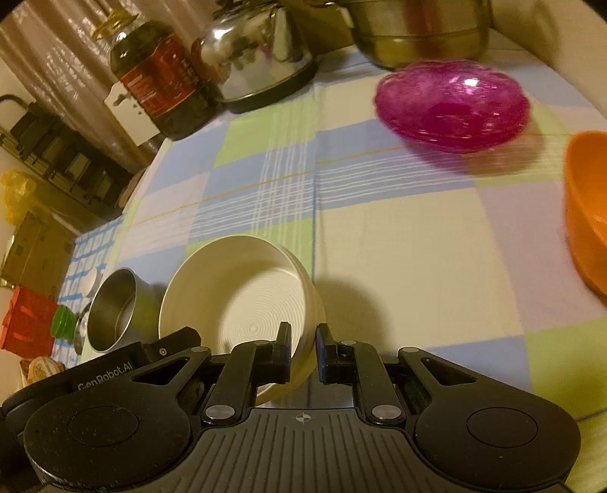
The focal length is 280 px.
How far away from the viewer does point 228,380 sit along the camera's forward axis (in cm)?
7.1

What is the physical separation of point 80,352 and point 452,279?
3.634 ft

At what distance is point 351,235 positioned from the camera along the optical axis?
0.855 ft

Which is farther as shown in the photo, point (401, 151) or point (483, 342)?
point (401, 151)

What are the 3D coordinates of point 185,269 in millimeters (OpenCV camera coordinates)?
(-78, 5, 180)

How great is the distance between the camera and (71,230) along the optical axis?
1.458 metres

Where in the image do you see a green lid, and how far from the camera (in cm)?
[63,322], 80.5 cm

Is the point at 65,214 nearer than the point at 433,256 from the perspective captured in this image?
No

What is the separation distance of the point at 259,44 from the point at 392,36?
221mm

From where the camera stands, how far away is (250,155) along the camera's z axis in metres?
0.403

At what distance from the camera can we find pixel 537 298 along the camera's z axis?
0.526 ft

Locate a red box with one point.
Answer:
(27,322)

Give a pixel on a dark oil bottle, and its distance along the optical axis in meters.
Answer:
(159, 79), 0.421 meters

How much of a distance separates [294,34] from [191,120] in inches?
10.98

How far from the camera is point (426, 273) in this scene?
212 millimetres

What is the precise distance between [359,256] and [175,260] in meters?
0.238

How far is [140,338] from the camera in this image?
0.270 metres

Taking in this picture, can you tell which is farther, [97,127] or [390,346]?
[97,127]

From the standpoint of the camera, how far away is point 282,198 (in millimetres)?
326

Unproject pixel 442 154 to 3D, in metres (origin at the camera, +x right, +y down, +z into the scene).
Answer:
(0.152, -0.116, 0.264)
